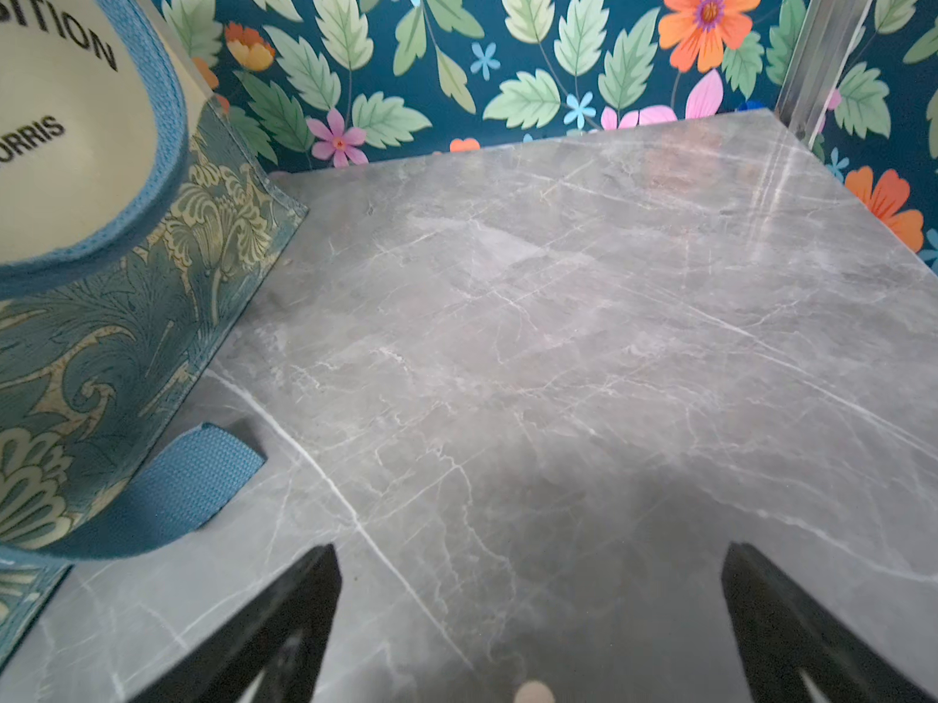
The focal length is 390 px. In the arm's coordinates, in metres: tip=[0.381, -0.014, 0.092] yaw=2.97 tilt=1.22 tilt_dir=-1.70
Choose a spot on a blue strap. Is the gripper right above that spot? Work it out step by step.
Blue strap: pixel (196, 480)
Spot straight below the gripper: (540, 630)
Offset right in the picture ≈ -0.163 m
Offset up in the picture ≈ 0.055 m
Picture right, in the arm's axes = (cos(yaw), sin(yaw)) = (cos(2.97), sin(2.97)) = (-0.985, 0.171)
Picture up, in the arm's axes = (-sin(yaw), cos(yaw)) = (-0.171, -0.985)
Move = offset right × picture right + offset up × picture up = -0.163 × (-0.985, 0.171) + 0.055 × (-0.171, -0.985) = (0.151, -0.082) m
Goal = tip + move = (0.381, -0.014) + (0.151, -0.082) = (0.532, -0.096) m
Distance to move = √(0.151² + (-0.082)²) = 0.172 m
Lined up (within 0.02 m)? 0.172 ≥ 0.02, so no
